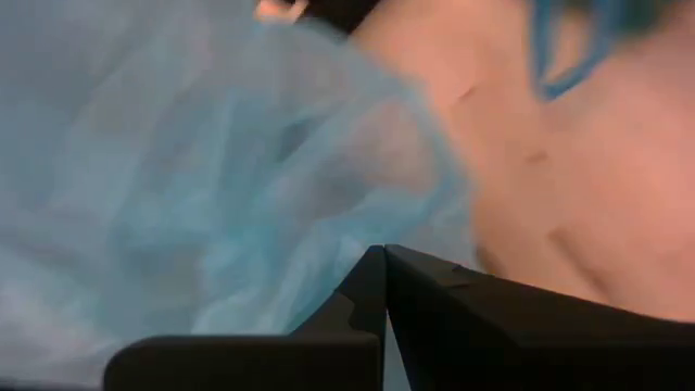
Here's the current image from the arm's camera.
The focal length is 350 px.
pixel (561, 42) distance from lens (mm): 320
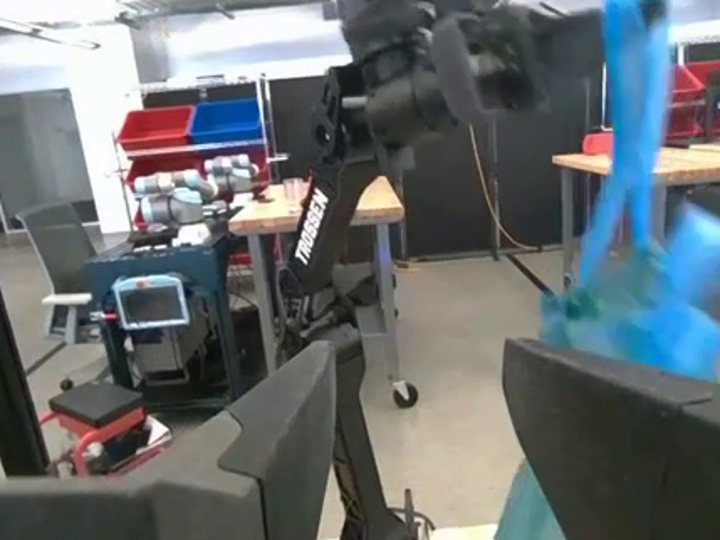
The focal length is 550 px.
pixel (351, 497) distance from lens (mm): 602
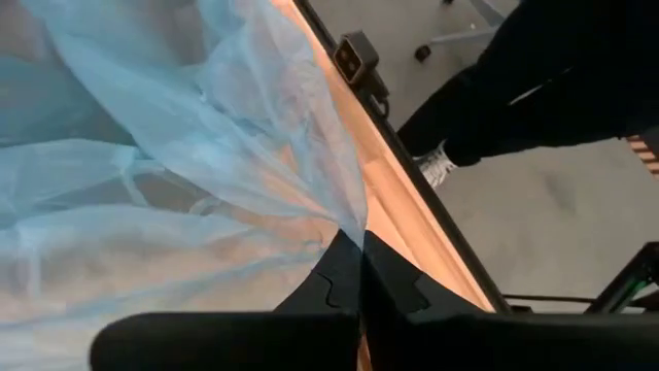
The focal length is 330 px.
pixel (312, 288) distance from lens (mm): 67
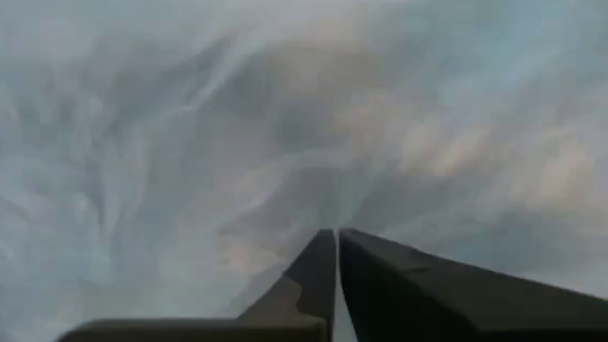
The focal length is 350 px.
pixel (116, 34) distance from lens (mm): 154
